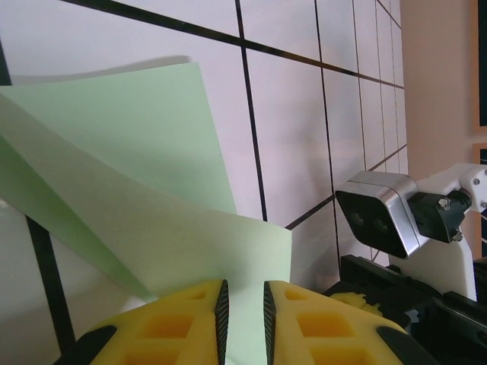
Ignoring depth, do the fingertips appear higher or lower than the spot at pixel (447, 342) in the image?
higher
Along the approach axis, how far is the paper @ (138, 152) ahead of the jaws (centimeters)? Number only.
2.2
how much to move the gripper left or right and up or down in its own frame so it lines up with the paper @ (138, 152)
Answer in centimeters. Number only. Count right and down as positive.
-3.5, -3.9
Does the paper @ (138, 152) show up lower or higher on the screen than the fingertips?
higher
